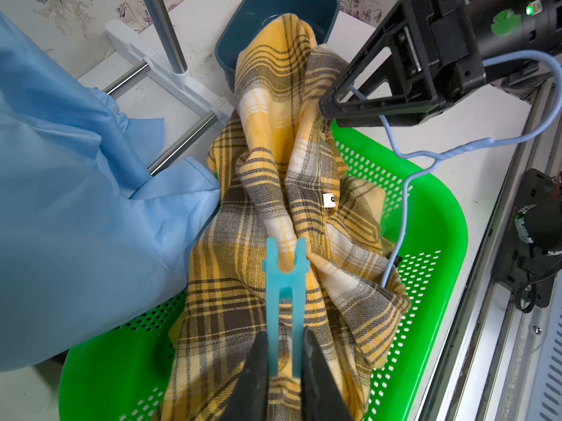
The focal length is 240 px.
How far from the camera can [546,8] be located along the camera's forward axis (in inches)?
5.52

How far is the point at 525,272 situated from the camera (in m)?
0.325

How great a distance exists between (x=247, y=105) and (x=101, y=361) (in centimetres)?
25.2

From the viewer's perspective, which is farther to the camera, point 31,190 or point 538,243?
point 538,243

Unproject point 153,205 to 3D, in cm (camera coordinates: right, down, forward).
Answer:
(-12.6, -0.5, 24.4)

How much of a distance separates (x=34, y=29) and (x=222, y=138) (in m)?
0.398

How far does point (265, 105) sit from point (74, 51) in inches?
17.65

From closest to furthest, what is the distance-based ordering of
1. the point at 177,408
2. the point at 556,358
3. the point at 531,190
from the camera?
the point at 177,408 < the point at 556,358 < the point at 531,190

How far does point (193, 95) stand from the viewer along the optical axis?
388 millimetres

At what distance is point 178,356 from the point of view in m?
0.202

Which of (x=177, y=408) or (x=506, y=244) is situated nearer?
(x=177, y=408)

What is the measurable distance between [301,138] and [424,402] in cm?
32.6

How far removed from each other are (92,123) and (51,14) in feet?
1.212

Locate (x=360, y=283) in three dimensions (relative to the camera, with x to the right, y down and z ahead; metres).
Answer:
(0.071, 0.060, 0.214)

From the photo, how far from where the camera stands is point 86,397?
0.206 m

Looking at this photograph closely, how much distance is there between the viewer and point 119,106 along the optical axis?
16.23 inches

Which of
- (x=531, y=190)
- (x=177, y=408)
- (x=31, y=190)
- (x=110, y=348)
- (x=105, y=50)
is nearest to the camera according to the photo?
(x=31, y=190)

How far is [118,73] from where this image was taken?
442 millimetres

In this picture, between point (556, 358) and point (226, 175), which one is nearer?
point (226, 175)

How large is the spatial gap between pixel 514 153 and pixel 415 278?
1.131 feet

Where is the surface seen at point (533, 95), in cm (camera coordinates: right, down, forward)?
(50.9, -21.6, 47.0)

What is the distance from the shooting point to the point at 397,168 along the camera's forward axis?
0.277 m

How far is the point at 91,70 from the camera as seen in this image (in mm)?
448
